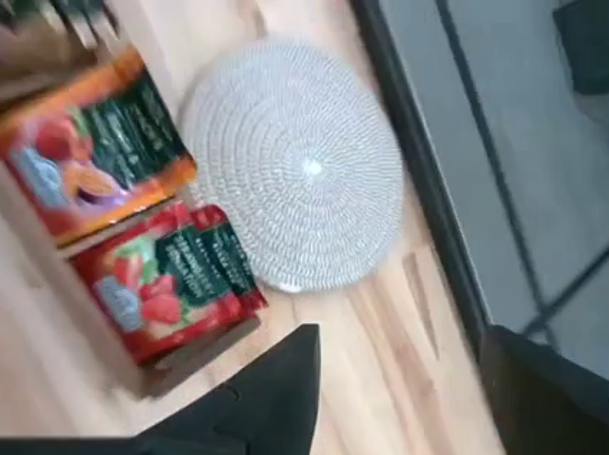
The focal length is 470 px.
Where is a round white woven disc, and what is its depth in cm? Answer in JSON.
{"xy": [290, 140], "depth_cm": 35.0}
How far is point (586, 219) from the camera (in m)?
2.401
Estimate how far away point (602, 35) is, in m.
2.379
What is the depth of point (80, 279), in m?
0.241
